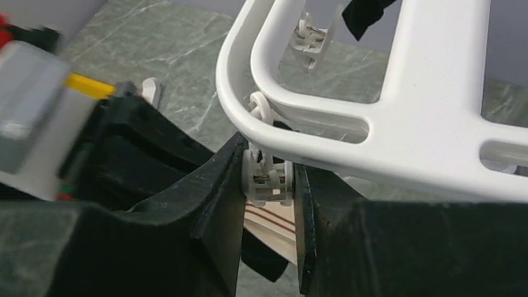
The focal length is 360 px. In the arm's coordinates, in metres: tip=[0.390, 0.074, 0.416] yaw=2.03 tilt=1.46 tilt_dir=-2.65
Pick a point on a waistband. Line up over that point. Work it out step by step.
Waistband: at (274, 224)
Where the gripper would land: (270, 140)
Offset right in the image ≈ -0.014 m
Offset up in the image ≈ -0.018 m
Image right, in the arm's axes = (cos(yaw), sin(yaw)) = (cos(2.03), sin(2.03)) = (-0.443, 0.896)
Image up, in the arm's axes = (-sin(yaw), cos(yaw)) = (-0.896, -0.443)
Move = offset right × image right + offset up × image up = -0.014 × (-0.443, 0.896) + (-0.018) × (-0.896, -0.443) = (0.022, -0.005) m
Target = tip + move = (0.390, 0.074) + (0.022, -0.005) = (0.412, 0.069) m
Distance to move = √(0.022² + (-0.005)²) = 0.023 m
Lined up before the move (within 0.02 m)? 0.023 ≥ 0.02, so no
